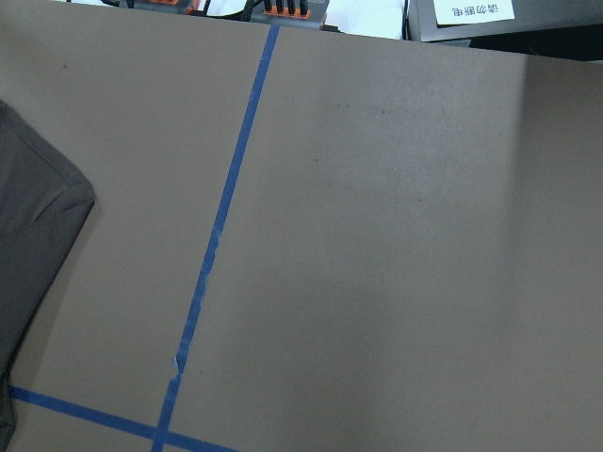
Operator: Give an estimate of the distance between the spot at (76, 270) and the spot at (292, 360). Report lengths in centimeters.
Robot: 22.1 cm
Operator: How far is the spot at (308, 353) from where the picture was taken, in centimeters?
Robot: 36.7 cm
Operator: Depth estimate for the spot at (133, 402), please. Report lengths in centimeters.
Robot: 37.4 cm
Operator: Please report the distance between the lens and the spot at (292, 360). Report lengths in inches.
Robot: 14.5 in
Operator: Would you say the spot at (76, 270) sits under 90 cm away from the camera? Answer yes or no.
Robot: yes
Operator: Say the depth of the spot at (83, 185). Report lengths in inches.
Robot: 16.8 in
